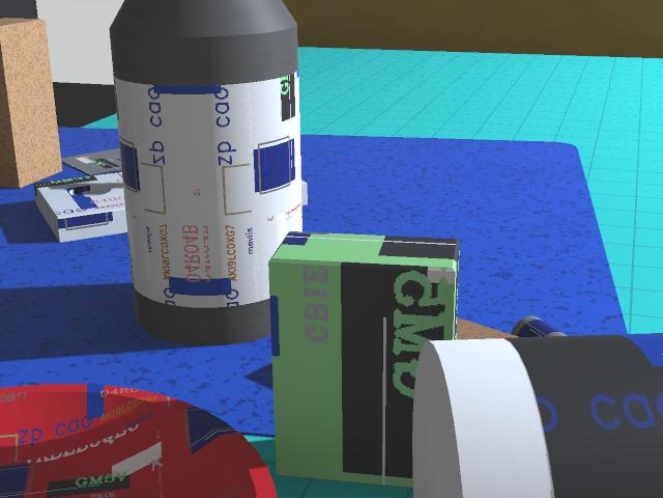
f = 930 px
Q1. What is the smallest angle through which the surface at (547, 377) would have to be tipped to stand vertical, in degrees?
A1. 78°.

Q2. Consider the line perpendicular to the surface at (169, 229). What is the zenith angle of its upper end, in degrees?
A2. 90°.

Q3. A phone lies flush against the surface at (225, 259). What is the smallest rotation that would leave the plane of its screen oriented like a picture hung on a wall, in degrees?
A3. 0°.

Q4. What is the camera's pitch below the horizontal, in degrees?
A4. 20°.

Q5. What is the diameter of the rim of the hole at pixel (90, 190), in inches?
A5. 0.8 inches.

